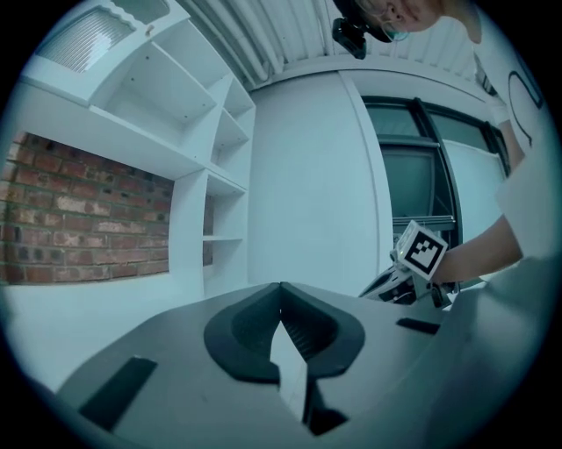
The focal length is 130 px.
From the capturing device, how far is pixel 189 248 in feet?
1.372

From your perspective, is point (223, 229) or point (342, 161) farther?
point (342, 161)

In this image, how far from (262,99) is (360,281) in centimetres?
190.6

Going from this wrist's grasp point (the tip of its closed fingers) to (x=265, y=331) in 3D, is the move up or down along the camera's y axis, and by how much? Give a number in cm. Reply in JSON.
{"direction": "down", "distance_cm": 3.1}

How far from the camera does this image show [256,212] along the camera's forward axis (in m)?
1.003

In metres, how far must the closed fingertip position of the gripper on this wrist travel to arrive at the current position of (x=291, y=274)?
0.829

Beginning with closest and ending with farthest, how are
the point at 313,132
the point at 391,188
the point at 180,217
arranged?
the point at 180,217
the point at 313,132
the point at 391,188

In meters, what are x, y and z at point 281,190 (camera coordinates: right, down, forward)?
(0.003, -0.233, 0.955)

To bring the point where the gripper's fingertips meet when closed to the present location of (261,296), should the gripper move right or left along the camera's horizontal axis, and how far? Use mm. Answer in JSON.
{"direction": "left", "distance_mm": 22}

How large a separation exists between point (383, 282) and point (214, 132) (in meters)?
0.721

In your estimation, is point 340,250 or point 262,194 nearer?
point 340,250

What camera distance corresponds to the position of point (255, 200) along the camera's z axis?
101.5 cm

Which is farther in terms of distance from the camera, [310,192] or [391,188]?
[391,188]

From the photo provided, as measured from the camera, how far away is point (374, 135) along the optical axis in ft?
2.575

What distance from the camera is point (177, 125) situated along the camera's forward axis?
46.3 cm

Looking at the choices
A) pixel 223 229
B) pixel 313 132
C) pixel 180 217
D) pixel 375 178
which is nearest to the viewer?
pixel 180 217

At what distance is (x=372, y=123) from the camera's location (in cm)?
115.6

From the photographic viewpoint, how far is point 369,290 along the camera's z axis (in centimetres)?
23.1

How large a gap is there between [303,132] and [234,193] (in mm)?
762

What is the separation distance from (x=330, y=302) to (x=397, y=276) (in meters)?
0.206

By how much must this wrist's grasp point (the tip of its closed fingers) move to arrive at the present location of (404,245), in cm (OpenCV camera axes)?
(19.4, -1.6, 5.9)

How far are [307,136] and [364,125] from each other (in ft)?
1.563

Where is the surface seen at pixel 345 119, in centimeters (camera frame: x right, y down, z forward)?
(52.5, -84.0, 85.9)

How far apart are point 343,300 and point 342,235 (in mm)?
816

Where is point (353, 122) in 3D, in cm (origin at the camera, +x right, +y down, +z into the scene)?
(58.3, -80.9, 84.1)

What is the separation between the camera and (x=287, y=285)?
100 mm

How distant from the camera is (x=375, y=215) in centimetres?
76.2
